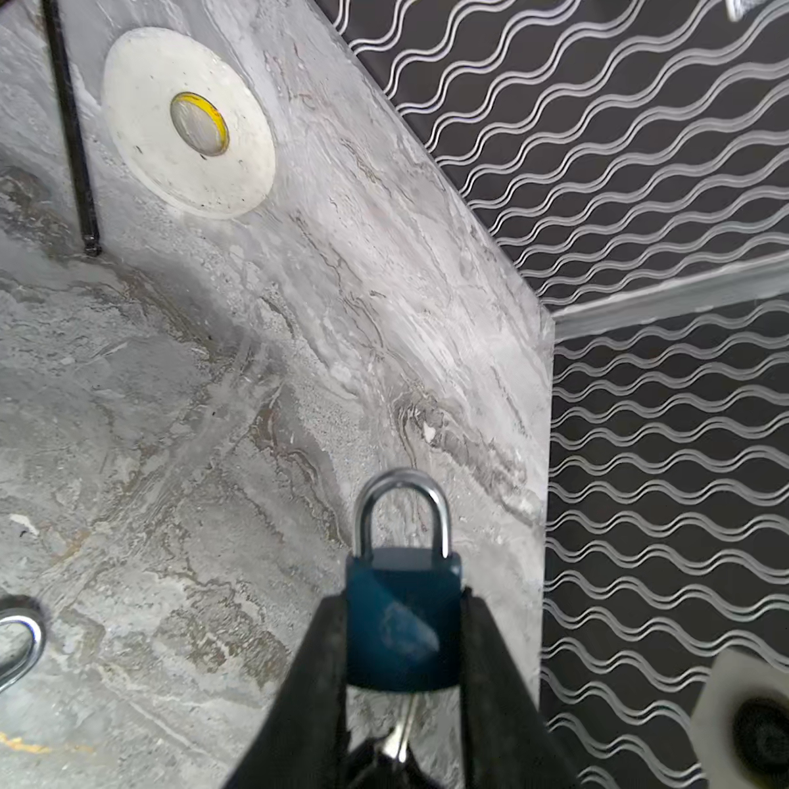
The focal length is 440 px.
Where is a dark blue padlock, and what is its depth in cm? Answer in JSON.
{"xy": [401, 593], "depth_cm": 8.7}
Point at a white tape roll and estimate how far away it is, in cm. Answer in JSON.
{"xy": [160, 67], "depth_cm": 29.4}
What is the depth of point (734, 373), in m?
0.619
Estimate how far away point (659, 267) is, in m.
0.688
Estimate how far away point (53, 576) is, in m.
0.223
